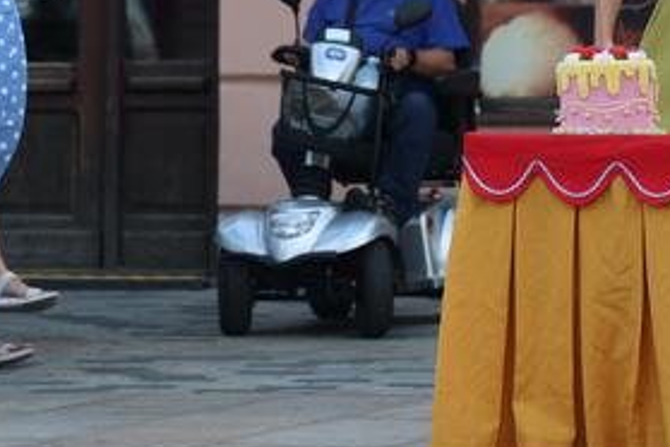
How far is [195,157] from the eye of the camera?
25127mm

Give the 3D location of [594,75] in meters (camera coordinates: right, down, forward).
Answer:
(0.63, -0.36, 13.16)

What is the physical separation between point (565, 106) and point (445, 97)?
8044mm

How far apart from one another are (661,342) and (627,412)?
0.20 metres

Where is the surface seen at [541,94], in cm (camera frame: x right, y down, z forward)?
(95, -59, 2466)

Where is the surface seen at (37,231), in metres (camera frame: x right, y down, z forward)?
(-1.39, 0.04, 25.10)

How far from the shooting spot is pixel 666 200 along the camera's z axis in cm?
1290

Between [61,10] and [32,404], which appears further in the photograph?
[61,10]

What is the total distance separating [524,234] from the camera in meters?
13.1

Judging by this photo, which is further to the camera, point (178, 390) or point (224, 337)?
point (224, 337)

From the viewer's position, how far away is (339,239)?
20301mm

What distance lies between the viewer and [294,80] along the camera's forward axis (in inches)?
824

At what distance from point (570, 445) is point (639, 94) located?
0.88m

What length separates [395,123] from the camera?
2096cm

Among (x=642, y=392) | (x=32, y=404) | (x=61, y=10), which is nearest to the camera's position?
(x=642, y=392)

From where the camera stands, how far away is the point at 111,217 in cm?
2517

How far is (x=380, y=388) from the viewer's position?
17147mm

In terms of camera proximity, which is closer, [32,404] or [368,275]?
[32,404]

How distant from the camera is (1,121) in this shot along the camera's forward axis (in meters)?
14.9

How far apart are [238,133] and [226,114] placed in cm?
11

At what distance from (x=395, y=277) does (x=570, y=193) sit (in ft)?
26.6

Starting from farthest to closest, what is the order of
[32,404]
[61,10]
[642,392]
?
[61,10] → [32,404] → [642,392]

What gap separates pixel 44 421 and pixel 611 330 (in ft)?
9.44
